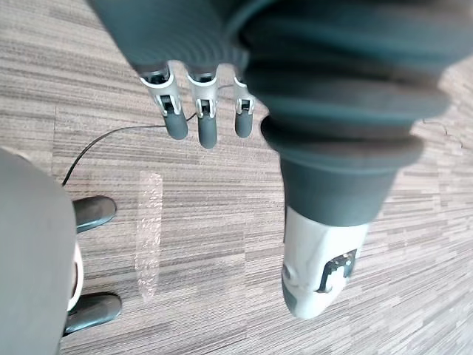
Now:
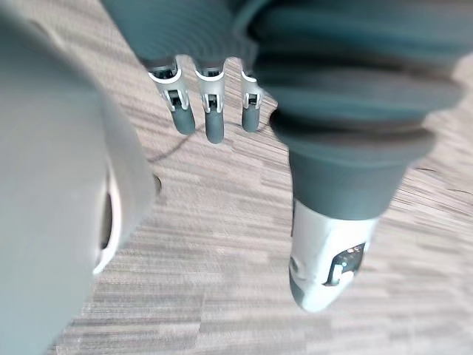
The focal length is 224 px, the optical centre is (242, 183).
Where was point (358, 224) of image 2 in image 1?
on the gripper
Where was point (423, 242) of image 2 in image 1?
hidden
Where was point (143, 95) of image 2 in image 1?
hidden
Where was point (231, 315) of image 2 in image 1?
[271, 242]
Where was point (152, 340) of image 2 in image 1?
[216, 269]
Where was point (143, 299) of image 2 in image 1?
[201, 239]
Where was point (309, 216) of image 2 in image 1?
on the gripper
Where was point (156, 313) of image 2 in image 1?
[214, 248]
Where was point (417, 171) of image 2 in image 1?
hidden
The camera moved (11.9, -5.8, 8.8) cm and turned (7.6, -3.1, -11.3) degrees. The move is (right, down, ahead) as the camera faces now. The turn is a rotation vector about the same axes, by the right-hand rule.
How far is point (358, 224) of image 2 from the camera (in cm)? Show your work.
Same point in image 1: it moves with the camera, so can't triangulate
Depth ≈ 6.7 cm
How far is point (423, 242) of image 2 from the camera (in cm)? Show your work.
Same point in image 1: hidden, so can't triangulate
Depth ≈ 113.2 cm
